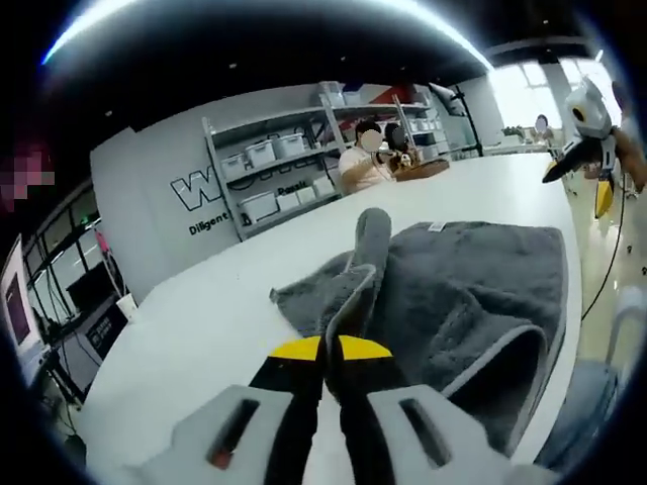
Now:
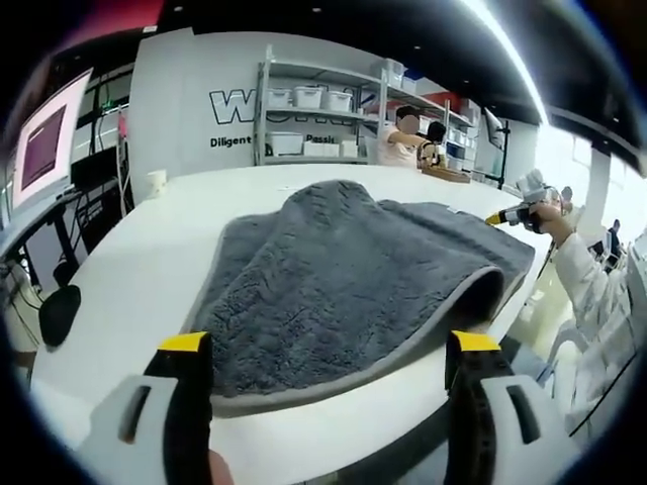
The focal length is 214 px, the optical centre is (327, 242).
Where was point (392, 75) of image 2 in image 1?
[332, 96]
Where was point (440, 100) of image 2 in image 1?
[388, 99]
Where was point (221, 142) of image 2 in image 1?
[200, 228]
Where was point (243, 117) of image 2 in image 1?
[210, 196]
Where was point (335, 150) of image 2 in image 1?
[309, 193]
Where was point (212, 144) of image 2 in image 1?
[192, 232]
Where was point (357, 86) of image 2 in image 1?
[305, 121]
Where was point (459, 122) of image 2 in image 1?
[415, 111]
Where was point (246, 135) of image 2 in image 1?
[220, 213]
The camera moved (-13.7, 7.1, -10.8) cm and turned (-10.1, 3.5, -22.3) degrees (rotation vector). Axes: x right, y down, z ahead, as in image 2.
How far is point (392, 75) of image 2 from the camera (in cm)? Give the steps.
Match in image 1: (332, 96)
Lens distortion: too large to triangulate
Depth ≈ 222.1 cm
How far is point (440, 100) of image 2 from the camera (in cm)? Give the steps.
Match in image 1: (388, 99)
Lens distortion: too large to triangulate
Depth ≈ 344.1 cm
